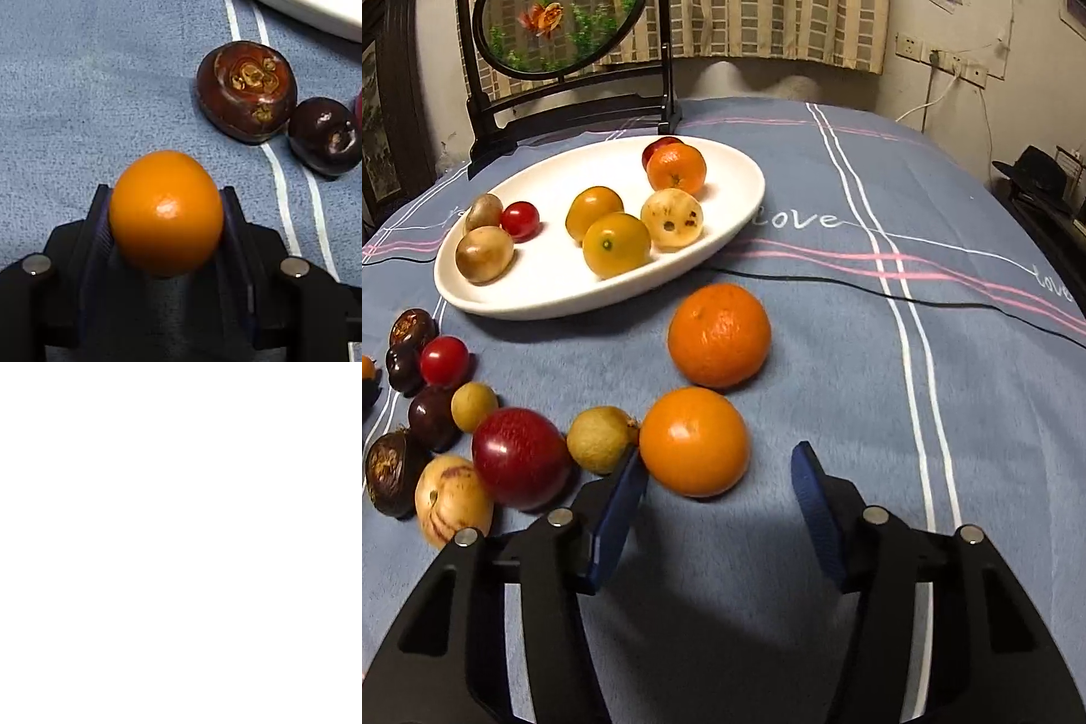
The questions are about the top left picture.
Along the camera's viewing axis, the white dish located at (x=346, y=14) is 138mm out.
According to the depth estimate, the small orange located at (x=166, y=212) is 98mm from the camera.
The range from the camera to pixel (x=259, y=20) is 162mm.
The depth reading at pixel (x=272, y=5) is 159mm.
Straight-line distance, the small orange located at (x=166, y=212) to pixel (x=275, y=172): 57mm.
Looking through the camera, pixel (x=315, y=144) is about 128mm away.
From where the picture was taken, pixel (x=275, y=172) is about 139mm away.
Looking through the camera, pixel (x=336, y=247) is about 132mm away.
